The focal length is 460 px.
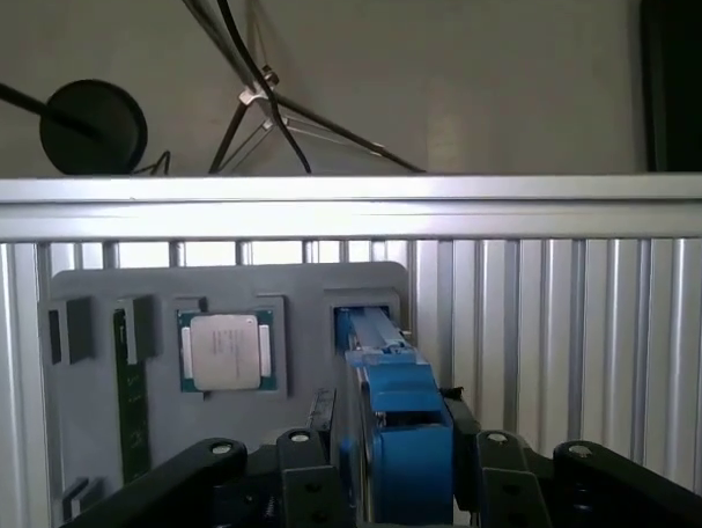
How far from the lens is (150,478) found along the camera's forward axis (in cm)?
8.9

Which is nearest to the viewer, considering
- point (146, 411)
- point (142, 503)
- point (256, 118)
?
point (142, 503)

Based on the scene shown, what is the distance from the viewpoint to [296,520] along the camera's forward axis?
0.074 meters

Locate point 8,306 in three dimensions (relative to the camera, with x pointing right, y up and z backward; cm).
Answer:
(-20.5, -2.5, -27.0)

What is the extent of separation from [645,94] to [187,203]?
1.211 metres

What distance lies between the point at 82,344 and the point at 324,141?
907mm

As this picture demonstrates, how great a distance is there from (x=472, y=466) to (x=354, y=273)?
0.162m

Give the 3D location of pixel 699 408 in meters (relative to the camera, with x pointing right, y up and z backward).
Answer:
(0.217, -0.090, -0.280)

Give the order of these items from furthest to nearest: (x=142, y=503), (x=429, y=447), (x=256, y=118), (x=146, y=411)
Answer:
(x=256, y=118)
(x=146, y=411)
(x=429, y=447)
(x=142, y=503)

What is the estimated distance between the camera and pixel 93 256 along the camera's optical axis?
0.270 metres

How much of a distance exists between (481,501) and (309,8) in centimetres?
122.2

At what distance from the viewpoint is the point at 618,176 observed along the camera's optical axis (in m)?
0.280

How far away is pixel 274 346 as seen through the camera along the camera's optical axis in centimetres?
25.6

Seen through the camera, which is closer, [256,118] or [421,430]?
[421,430]

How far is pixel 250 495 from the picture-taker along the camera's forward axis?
0.321 feet

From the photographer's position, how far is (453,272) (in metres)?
0.277

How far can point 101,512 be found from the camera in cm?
7.8

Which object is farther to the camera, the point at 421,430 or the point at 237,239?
the point at 237,239

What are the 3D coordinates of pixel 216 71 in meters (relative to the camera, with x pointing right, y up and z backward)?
(-0.322, 0.463, -1.100)

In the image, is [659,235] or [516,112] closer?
[659,235]

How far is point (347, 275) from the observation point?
0.266 m

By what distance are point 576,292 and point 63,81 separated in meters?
1.253

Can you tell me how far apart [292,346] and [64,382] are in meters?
0.137
